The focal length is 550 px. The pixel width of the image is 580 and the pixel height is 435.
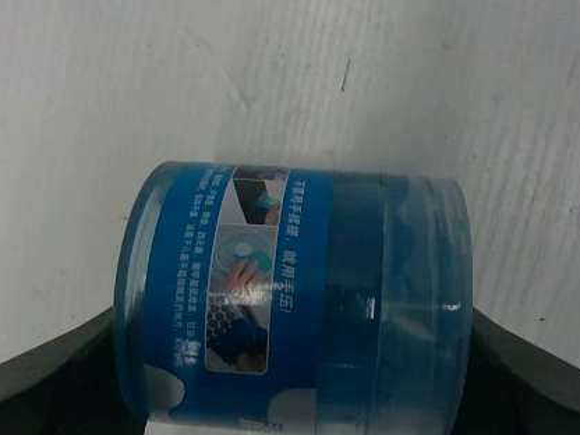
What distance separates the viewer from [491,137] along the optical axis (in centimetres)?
15.1

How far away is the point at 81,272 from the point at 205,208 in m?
0.085

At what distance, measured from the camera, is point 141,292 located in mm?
107

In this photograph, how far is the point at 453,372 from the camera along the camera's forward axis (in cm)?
10.0

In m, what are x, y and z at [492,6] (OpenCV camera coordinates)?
(0.055, -0.058, 0.145)

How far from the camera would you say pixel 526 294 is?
0.157 m

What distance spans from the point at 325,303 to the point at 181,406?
3.7cm

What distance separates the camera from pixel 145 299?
0.107m

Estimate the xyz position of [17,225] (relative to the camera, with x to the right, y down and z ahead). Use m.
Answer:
(-0.088, 0.003, 0.179)

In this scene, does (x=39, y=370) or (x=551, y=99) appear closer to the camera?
(x=39, y=370)

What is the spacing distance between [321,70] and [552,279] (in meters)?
0.091

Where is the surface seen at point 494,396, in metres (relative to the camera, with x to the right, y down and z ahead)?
(0.030, 0.026, 0.078)

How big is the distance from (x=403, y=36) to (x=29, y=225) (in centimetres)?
13.0

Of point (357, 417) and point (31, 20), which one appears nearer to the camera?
point (357, 417)

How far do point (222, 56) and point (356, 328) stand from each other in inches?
3.72

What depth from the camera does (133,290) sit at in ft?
0.354

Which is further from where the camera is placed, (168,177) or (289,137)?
(289,137)

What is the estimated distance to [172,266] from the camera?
0.350 feet

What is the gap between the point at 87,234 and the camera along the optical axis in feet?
0.577

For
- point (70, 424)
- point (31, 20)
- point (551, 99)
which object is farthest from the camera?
point (31, 20)

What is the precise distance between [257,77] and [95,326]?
8.3 cm

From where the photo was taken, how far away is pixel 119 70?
165 mm

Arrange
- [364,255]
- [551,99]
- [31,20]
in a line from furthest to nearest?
[31,20], [551,99], [364,255]
